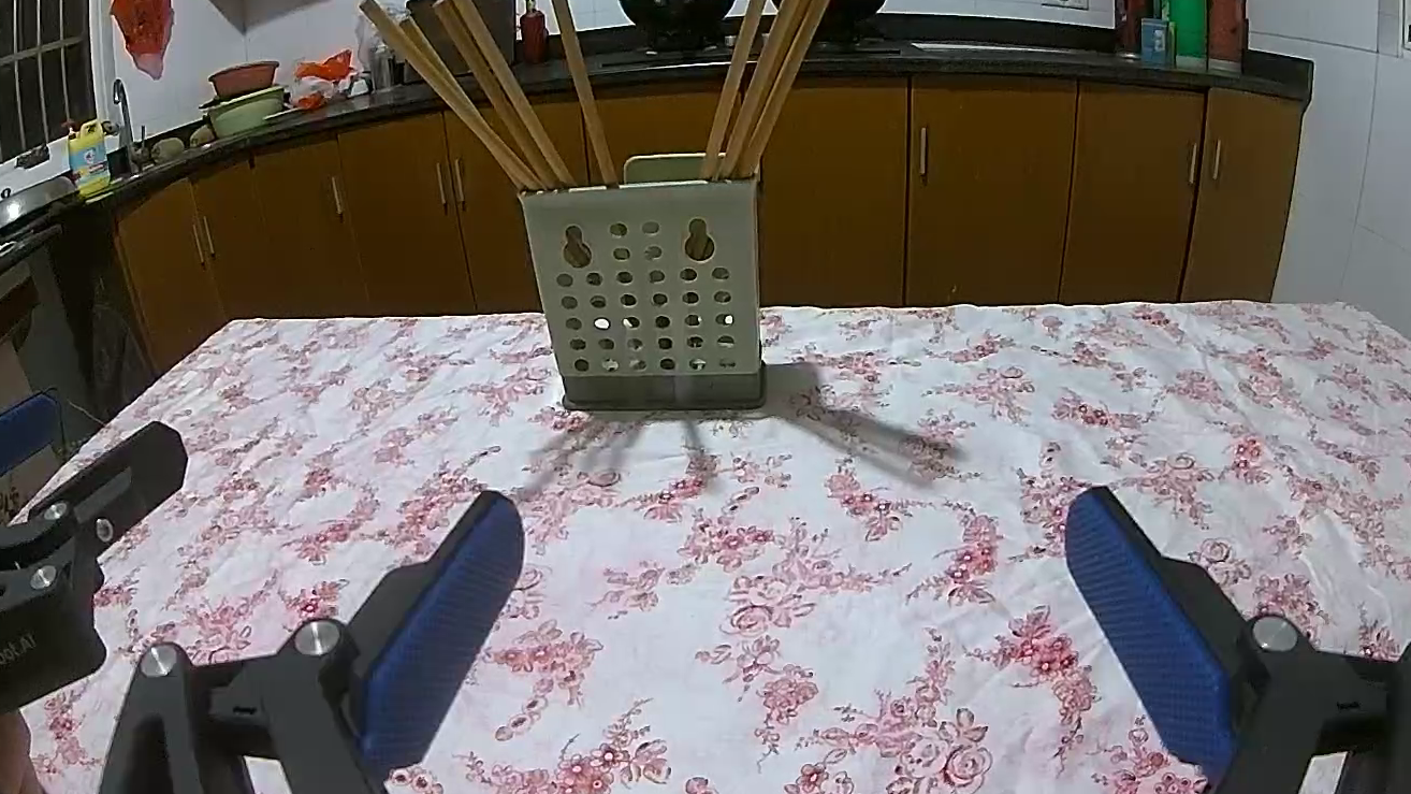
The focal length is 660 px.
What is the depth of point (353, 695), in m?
0.057
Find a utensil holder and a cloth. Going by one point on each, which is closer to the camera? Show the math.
Utensil holder: at (648, 271), depth ≈ 36.3 cm
Cloth: at (797, 722), depth ≈ 20.9 cm
Depths: 20.9 < 36.3
Answer: cloth
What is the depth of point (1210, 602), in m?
0.075
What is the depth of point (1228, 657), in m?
0.063
